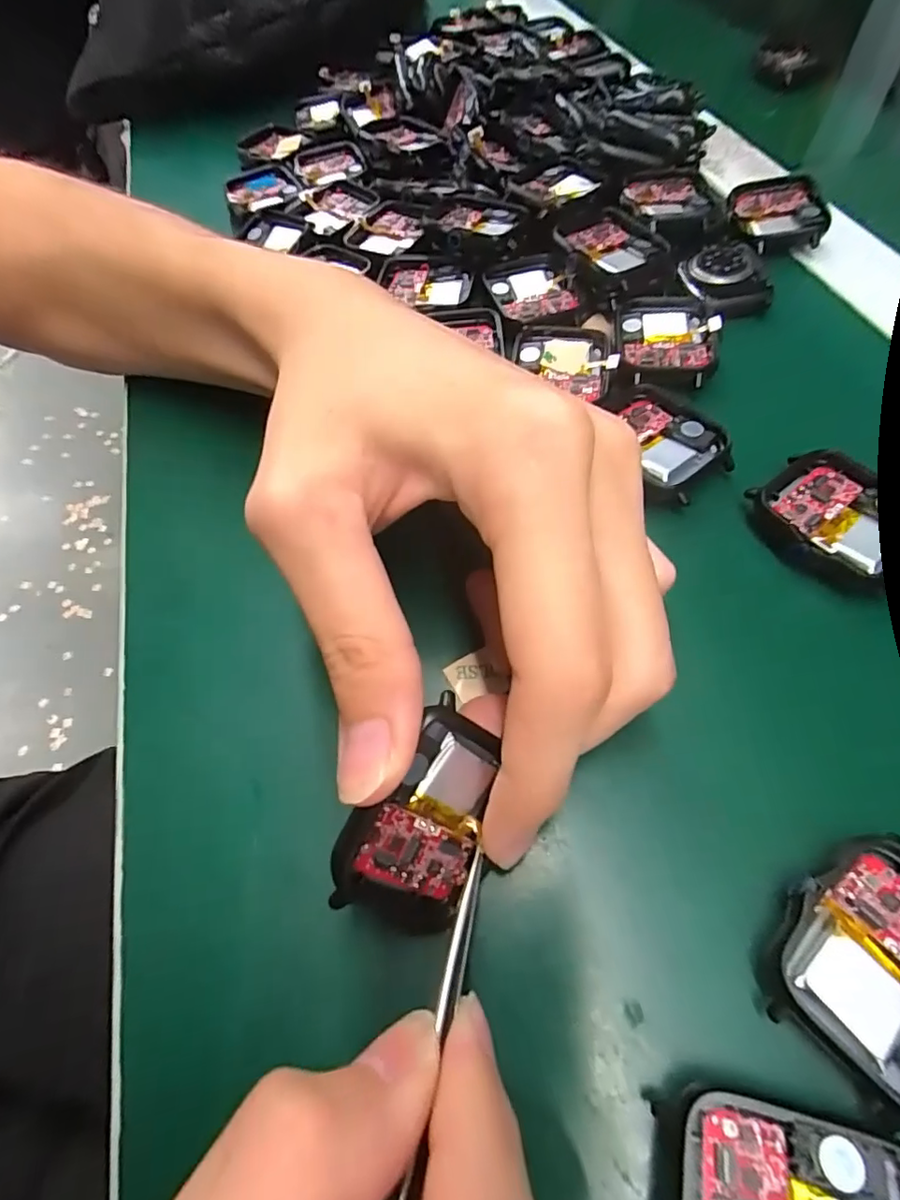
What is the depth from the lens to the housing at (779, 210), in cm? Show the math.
Opposite edges: (727, 214), (830, 214)
True span parallel to the image plane ≈ 4.7 cm
Apparent span = 830 − 727 = 103 px
Focal length ≈ 560 px
Depth = focal length × true span / apparent span = 560 × 4.7 / 103 = 25.6 cm
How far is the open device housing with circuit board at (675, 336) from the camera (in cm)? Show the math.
Opposite edges: (614, 325), (723, 325)
True span parallel to the image plane ≈ 4.2 cm
Apparent span = 723 − 614 = 109 px
Depth = focal length × true span / apparent span = 560 × 4.2 / 109 = 21.6 cm
